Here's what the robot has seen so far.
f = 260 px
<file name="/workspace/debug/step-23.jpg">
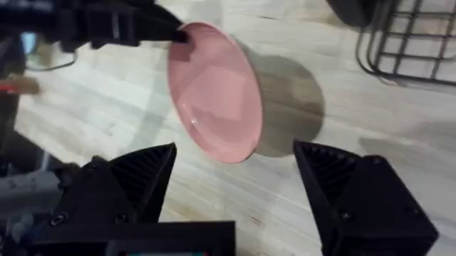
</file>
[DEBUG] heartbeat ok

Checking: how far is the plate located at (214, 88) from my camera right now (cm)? About 32.7 centimeters.
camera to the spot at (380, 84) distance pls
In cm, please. About 35.9 centimeters.
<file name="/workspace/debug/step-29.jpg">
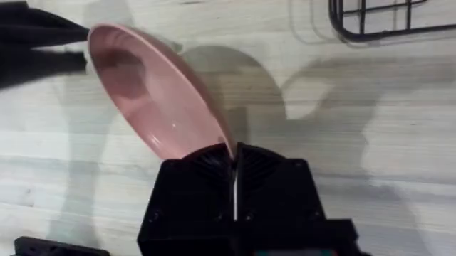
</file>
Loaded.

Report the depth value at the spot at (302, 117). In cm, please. About 32.8 centimeters.
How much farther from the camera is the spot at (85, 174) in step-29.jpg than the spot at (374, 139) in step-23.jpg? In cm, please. 7.2 centimeters.
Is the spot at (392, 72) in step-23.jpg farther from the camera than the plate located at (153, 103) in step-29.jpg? Yes.
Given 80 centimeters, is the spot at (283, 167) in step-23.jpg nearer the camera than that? Yes.
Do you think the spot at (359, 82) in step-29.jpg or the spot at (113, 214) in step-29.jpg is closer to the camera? The spot at (359, 82) in step-29.jpg.
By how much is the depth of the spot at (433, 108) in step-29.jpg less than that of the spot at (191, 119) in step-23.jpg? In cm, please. 7.8 centimeters.
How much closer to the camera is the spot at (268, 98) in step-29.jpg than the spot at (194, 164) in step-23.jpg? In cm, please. 18.0 centimeters.
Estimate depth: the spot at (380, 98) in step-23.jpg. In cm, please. About 35.9 centimeters.
